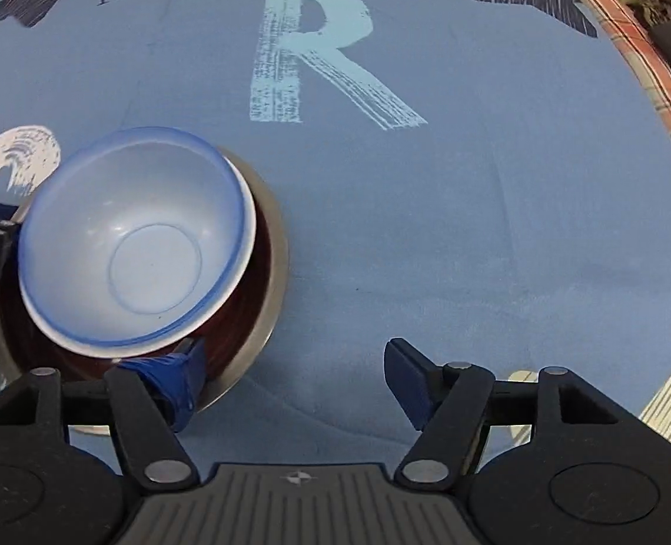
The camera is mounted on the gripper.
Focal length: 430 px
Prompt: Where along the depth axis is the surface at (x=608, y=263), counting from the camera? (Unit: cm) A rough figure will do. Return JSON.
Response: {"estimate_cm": 23}

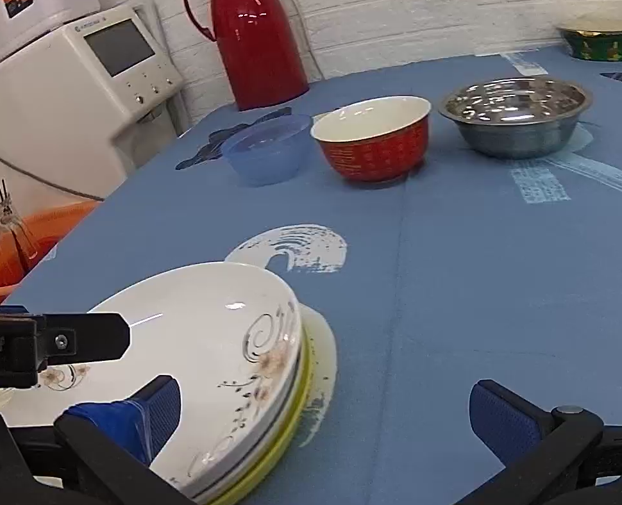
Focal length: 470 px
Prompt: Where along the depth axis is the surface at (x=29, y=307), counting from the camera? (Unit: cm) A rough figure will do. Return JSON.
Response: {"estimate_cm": 41}

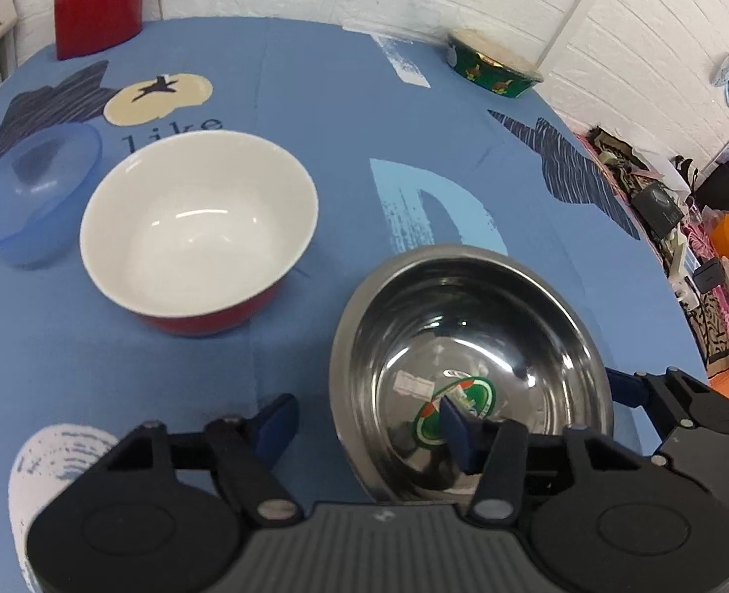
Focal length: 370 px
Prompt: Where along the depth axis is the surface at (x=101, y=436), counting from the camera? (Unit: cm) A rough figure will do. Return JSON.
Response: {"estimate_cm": 13}

